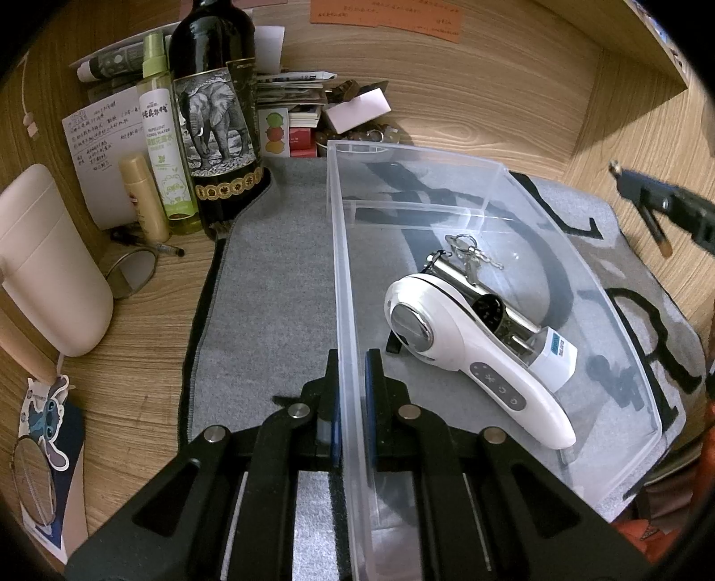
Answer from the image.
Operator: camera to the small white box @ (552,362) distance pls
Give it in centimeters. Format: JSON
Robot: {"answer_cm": 12.5}
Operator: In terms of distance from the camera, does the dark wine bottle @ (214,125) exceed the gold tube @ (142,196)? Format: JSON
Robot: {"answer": false}
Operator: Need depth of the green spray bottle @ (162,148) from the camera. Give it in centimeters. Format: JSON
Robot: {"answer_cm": 17.5}
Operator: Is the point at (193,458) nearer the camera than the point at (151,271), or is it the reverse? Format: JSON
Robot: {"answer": "point at (193,458)"}
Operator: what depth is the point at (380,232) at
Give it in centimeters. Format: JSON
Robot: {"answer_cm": 24.1}
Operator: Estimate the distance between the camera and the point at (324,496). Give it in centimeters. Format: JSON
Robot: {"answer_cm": 10.9}
